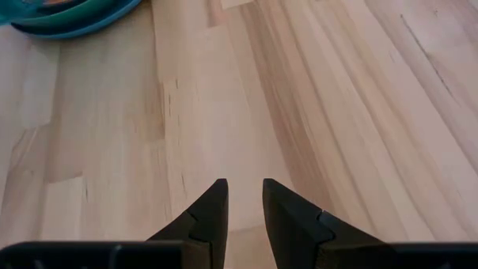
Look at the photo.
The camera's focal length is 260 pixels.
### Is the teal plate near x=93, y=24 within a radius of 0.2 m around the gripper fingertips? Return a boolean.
false

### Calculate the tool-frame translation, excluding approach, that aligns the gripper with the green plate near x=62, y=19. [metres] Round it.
Move the gripper 0.22 m left and 0.09 m up.

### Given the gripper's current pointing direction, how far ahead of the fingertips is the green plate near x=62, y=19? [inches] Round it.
10 in or so.

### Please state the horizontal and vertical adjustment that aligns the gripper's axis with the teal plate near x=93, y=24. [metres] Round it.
The in-plane displacement from the gripper axis to the teal plate near x=93, y=24 amounts to 0.18 m left and 0.09 m up.

